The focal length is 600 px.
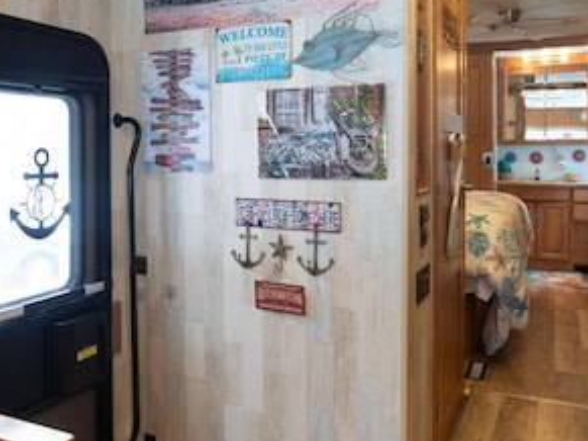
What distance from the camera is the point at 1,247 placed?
6.82 feet

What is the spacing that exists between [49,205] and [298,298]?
1014mm

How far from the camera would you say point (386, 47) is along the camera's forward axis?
2.11 metres

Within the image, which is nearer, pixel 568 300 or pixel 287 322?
pixel 287 322

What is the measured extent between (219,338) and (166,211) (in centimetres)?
58

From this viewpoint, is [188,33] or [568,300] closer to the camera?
[188,33]

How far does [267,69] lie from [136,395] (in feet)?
5.05

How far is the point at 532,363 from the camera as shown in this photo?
4.15 metres

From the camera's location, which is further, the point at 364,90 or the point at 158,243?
the point at 158,243

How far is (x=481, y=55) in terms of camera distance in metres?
6.44

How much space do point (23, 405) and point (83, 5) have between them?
60.1 inches

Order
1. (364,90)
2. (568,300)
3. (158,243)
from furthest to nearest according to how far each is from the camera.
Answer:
(568,300)
(158,243)
(364,90)

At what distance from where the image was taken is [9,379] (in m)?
2.10

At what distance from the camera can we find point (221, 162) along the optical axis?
2448mm

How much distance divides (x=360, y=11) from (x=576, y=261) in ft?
18.1

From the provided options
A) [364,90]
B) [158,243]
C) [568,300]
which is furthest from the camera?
[568,300]

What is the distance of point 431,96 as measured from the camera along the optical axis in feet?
8.02

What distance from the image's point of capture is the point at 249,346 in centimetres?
249

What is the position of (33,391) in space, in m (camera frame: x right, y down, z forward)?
(-0.94, 0.61, 2.20)

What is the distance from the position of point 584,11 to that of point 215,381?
4.05 metres

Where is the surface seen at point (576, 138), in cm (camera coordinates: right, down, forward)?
(328, -98, 709)

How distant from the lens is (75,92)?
229 cm

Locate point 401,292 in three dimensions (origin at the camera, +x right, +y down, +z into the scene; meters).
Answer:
(0.38, 0.25, 2.20)
